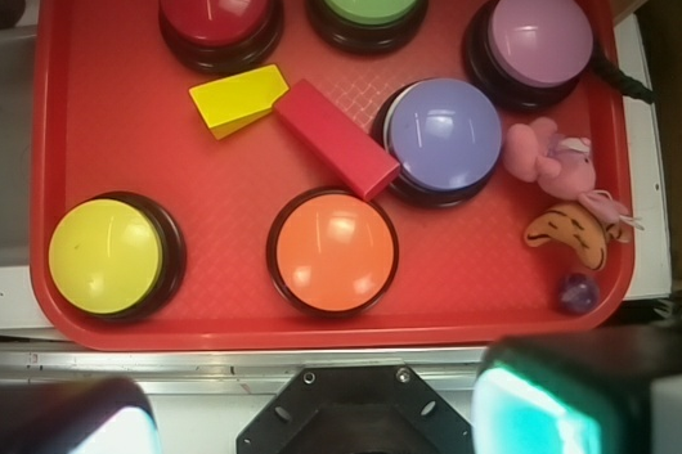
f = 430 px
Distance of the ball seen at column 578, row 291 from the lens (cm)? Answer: 28 cm.
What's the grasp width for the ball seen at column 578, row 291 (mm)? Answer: 25 mm.
